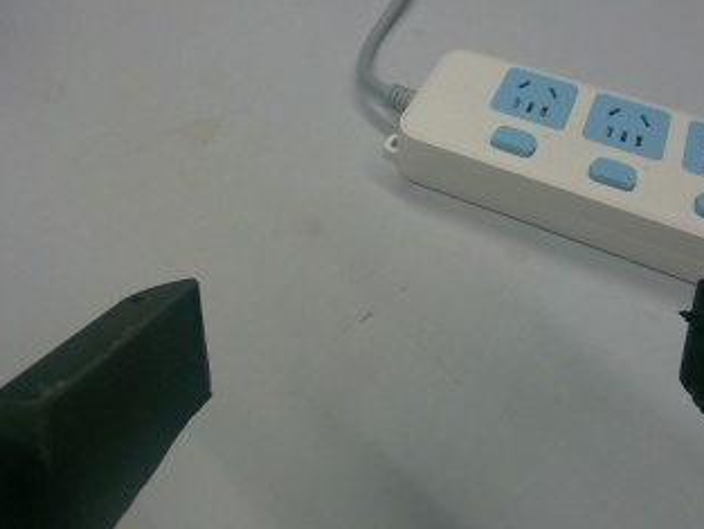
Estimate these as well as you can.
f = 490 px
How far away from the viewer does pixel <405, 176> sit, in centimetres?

23.0 centimetres

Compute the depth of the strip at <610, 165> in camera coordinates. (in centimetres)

18.9 centimetres

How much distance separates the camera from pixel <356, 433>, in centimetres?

17.0 centimetres

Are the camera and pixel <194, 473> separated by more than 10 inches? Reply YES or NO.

NO

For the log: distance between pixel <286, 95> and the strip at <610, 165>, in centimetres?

17.0 centimetres

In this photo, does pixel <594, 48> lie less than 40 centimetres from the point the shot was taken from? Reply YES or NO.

YES

